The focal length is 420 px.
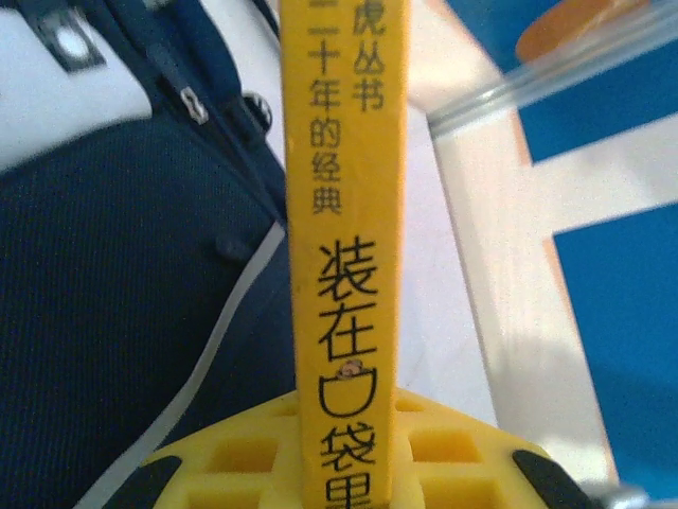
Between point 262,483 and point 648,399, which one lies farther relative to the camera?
point 648,399

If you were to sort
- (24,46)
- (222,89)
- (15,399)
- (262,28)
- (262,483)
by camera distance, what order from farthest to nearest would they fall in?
(262,28), (222,89), (24,46), (15,399), (262,483)

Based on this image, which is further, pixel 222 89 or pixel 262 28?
pixel 262 28

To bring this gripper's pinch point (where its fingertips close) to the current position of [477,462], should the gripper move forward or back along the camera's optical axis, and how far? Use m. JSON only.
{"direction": "back", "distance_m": 0.030}

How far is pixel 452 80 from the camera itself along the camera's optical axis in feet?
2.02

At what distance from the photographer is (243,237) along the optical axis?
22.7 cm

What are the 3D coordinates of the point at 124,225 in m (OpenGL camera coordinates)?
(-0.091, 0.012, -0.176)

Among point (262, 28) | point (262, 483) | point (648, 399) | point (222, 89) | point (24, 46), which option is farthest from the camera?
point (648, 399)

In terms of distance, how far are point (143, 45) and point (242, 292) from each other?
154 mm

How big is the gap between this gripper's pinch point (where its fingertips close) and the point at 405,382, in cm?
36.3

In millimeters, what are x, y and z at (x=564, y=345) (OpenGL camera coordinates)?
(330, -134, -607)

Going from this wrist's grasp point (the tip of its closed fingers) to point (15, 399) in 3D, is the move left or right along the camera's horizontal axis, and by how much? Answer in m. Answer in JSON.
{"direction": "left", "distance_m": 0.105}

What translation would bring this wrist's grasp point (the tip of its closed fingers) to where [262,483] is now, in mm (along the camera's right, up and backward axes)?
(-13, 2, 35)

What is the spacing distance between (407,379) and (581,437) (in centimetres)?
33.7

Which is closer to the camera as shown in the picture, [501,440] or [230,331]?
[501,440]

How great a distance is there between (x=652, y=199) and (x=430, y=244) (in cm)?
30.0

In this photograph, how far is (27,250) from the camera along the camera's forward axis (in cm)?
14.5

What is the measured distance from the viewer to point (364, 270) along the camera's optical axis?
0.05m

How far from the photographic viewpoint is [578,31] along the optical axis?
1.818 ft

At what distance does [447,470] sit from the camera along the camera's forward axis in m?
0.06

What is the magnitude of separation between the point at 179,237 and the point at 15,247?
65 millimetres

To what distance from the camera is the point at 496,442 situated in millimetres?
66

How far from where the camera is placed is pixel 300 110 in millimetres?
42

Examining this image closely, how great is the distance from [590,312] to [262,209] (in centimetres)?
54.0

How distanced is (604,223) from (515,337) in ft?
0.69

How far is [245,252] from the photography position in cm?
22.4

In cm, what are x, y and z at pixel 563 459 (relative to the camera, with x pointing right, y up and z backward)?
(32.6, -30.0, -60.1)
